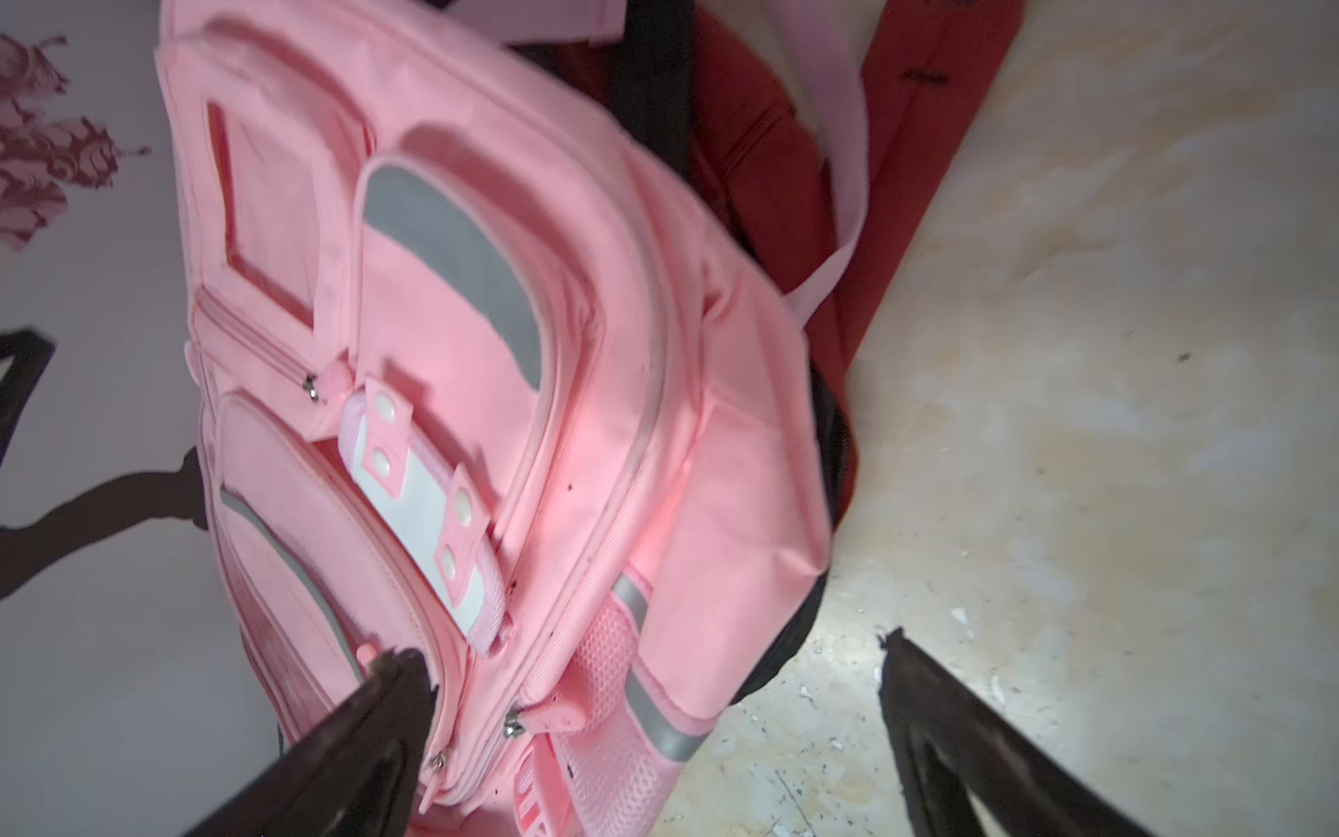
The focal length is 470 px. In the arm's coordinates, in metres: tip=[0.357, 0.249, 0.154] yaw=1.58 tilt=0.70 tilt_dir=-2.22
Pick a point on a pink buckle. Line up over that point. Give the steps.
Pink buckle: at (388, 408)
Where the gripper would land: (763, 593)
Offset right in the image ≈ -0.153 m
Offset up in the image ≈ 0.043 m
Image right, in the arm's axes = (cos(yaw), sin(yaw)) = (cos(1.58), sin(1.58)) = (-0.009, 1.000)
Image up, in the arm's axes = (-sin(yaw), cos(yaw)) = (-1.000, -0.009)
Move = offset right × image right + offset up × image up = -0.153 × (-0.009, 1.000) + 0.043 × (-1.000, -0.009) = (-0.042, -0.153) m
New position = tip + move = (0.357, 0.249) + (-0.042, -0.153) = (0.315, 0.096) m
Distance to move = √((-0.042)² + (-0.153)²) = 0.159 m
Lined up to begin with (within 0.02 m)? 0.159 ≥ 0.02, so no
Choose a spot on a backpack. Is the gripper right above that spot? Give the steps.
Backpack: at (499, 358)
Where the gripper would land: (763, 593)
Offset right in the image ≈ -0.080 m
Offset up in the image ≈ 0.062 m
Image right, in the arm's axes = (cos(yaw), sin(yaw)) = (cos(1.58), sin(1.58)) = (-0.009, 1.000)
Image up, in the arm's axes = (-sin(yaw), cos(yaw)) = (-1.000, -0.009)
Move = offset right × image right + offset up × image up = -0.080 × (-0.009, 1.000) + 0.062 × (-1.000, -0.009) = (-0.061, -0.081) m
New position = tip + move = (0.357, 0.249) + (-0.061, -0.081) = (0.296, 0.168) m
Distance to move = √((-0.061)² + (-0.081)²) = 0.101 m
Lined up (within 0.02 m)? 0.101 ≥ 0.02, so no
